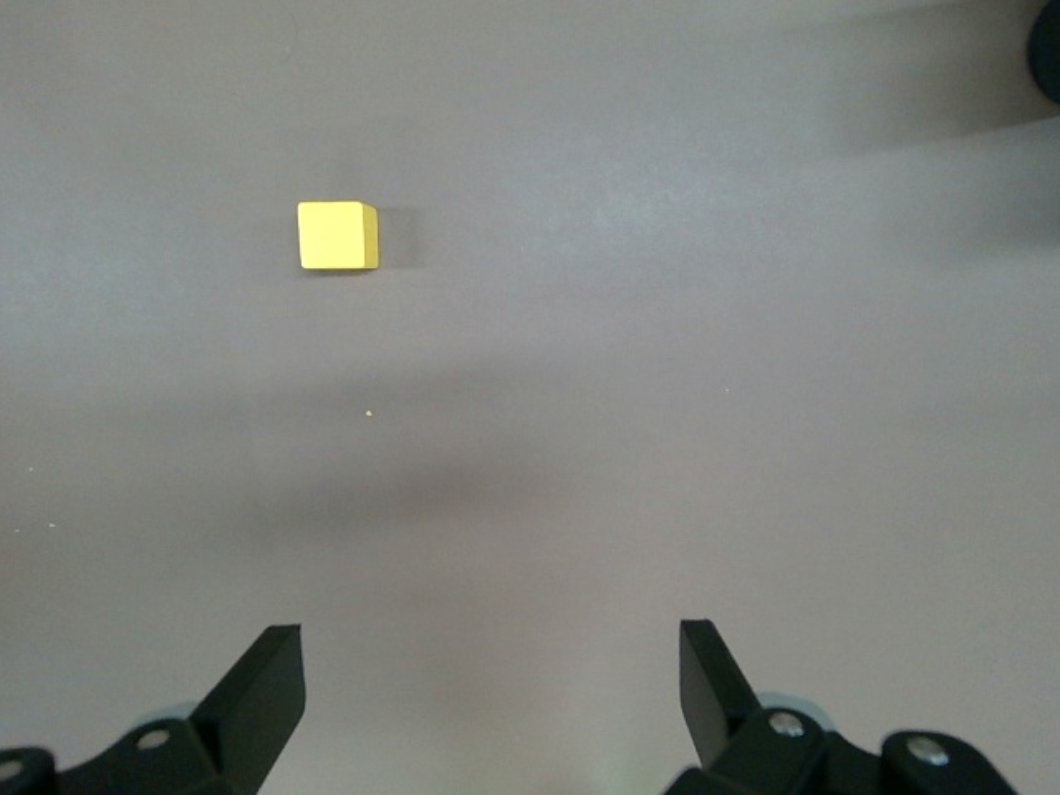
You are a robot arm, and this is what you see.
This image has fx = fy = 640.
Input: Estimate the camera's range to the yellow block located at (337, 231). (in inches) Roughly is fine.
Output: 19 in
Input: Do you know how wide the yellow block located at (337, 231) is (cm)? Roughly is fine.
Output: 6 cm
